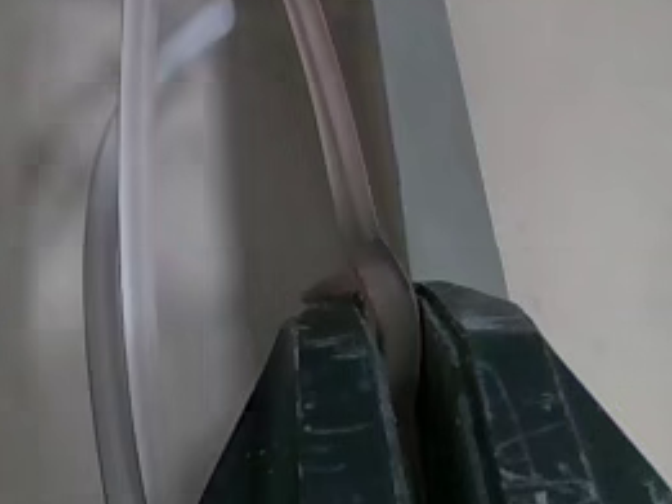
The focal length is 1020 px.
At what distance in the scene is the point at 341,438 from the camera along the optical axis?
71mm

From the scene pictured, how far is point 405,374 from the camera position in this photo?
0.087m

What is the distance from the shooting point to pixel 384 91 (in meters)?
0.129

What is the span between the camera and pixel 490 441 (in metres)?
0.071

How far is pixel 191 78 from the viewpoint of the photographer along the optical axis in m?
0.157

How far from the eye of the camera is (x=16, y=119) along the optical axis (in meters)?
0.152

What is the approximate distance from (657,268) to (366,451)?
0.389 ft

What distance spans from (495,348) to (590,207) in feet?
0.344

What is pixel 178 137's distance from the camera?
0.152m

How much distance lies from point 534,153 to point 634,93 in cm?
2.8

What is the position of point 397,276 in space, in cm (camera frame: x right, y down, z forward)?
(0.6, 0.2, 9.8)

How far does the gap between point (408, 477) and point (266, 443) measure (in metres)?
0.012

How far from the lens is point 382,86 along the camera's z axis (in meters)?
0.130

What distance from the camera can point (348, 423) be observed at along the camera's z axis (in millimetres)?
73

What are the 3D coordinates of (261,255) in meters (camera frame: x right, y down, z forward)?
(-0.010, 0.001, 0.146)

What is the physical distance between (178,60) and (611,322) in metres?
0.082

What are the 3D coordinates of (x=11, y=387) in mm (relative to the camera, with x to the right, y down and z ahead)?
(-43, 18, 135)

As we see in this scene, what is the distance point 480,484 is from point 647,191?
12.6cm
